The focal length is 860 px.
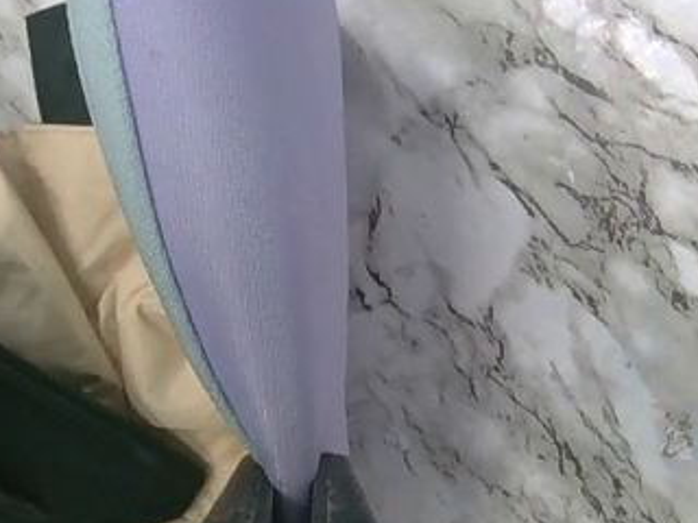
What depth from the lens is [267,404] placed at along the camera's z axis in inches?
4.98

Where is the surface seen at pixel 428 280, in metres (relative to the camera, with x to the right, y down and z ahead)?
(0.020, 0.005, 0.218)

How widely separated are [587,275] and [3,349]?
13.0cm

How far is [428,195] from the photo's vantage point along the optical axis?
21.7cm

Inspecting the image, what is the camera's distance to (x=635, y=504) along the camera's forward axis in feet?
0.66

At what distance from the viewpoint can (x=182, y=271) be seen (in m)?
0.12

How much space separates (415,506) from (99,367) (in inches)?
3.67

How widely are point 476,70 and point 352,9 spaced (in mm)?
36

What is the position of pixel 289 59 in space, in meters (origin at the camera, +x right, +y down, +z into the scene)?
(-0.010, -0.033, 0.146)

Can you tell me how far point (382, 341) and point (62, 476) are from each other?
9.1 cm

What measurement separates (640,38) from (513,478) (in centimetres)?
10.7

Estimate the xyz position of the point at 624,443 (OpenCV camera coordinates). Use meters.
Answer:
(0.066, 0.043, 0.201)

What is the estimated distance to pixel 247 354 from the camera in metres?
0.13

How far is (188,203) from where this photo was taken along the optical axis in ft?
0.41

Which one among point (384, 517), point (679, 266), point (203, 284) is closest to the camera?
point (203, 284)

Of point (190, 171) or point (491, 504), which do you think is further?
point (491, 504)

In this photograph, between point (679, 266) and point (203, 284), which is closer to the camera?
point (203, 284)

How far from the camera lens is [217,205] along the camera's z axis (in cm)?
12.7

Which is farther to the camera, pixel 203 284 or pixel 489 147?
pixel 489 147

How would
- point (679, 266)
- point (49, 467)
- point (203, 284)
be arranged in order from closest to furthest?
point (203, 284) < point (49, 467) < point (679, 266)

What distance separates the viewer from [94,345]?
17.3cm

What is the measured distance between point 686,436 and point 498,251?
6.2 cm

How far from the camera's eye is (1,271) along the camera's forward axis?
164 millimetres
